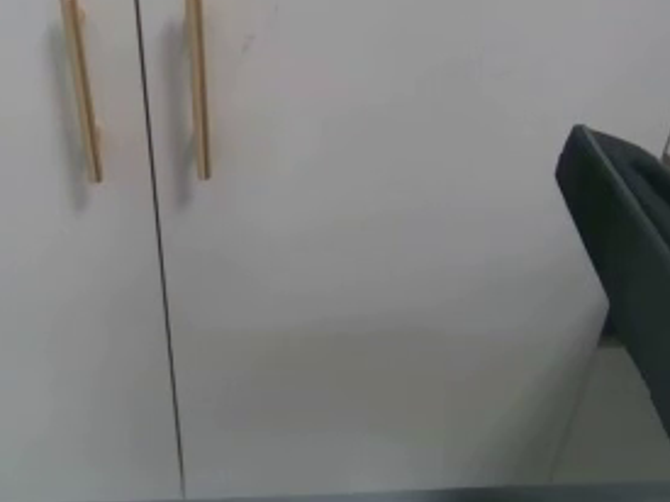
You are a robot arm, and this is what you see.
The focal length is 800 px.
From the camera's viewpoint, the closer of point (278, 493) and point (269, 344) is point (269, 344).
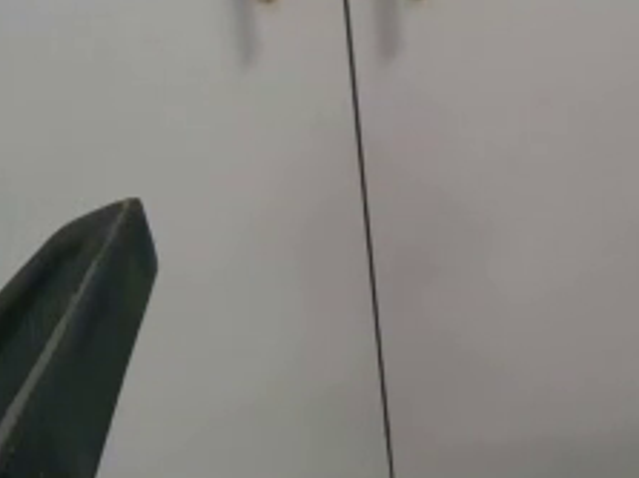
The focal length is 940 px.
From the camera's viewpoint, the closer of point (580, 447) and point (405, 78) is point (405, 78).
